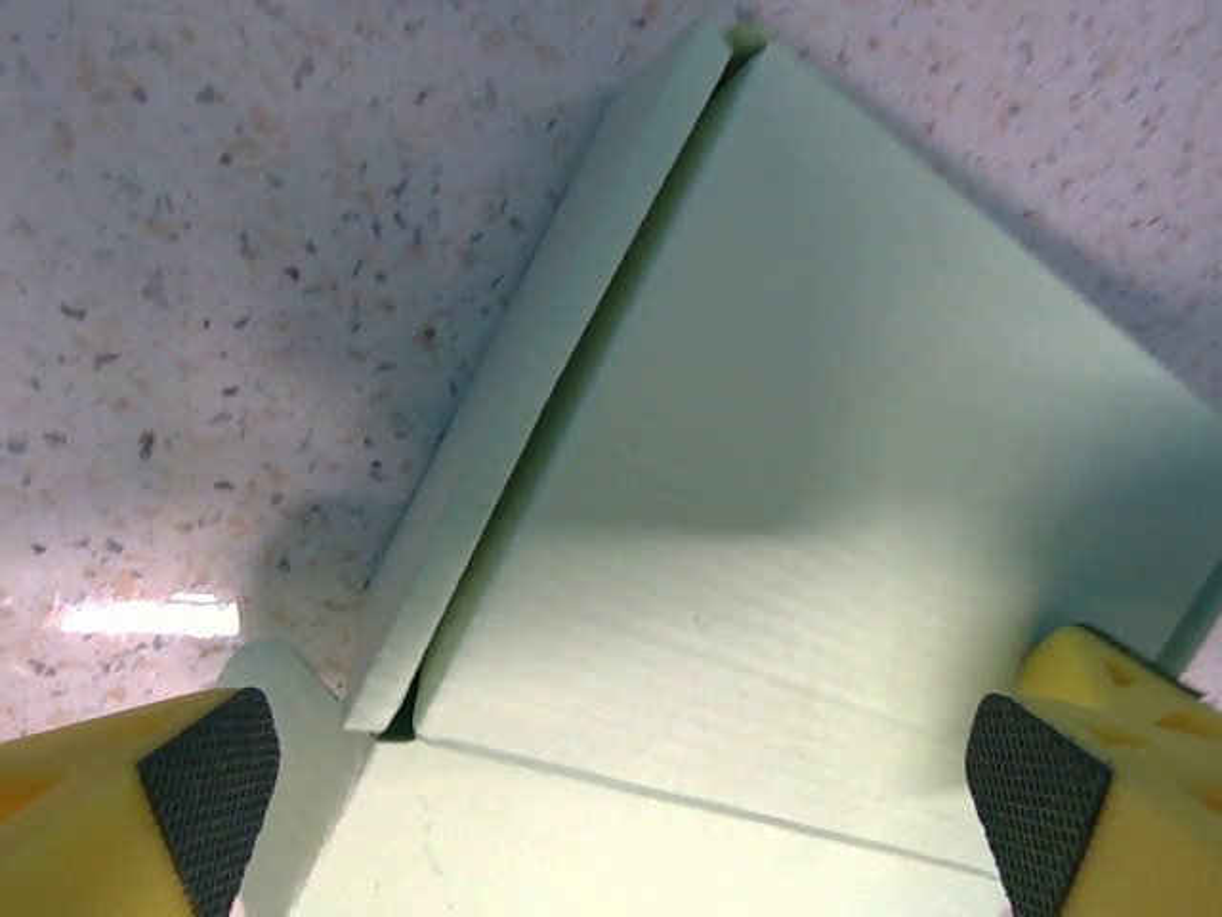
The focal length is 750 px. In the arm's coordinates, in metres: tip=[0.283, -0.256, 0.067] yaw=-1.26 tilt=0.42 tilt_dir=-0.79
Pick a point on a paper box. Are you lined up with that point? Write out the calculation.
Paper box: pixel (795, 447)
Going straight down, the gripper lands at: (588, 676)
Gap right in the image ~ 0.032 m
Gap up in the image ~ 0.030 m
Image right, in the arm's axes = (cos(yaw), sin(yaw)) = (cos(-1.26), sin(-1.26)) = (0.306, -0.952)
Image up, in the arm's axes = (-sin(yaw), cos(yaw)) = (0.952, 0.306)
Move = gap right * image right + gap up * image up = 0.032 * (0.306, -0.952) + 0.030 * (0.952, 0.306) = (0.038, -0.021) m
Target = tip + move = (0.283, -0.256) + (0.038, -0.021) = (0.321, -0.277) m
Distance to move = sqrt(0.038**2 + (-0.021)**2) = 0.043 m
Lined up (within 0.02 m)? 0.043 >= 0.02, so no
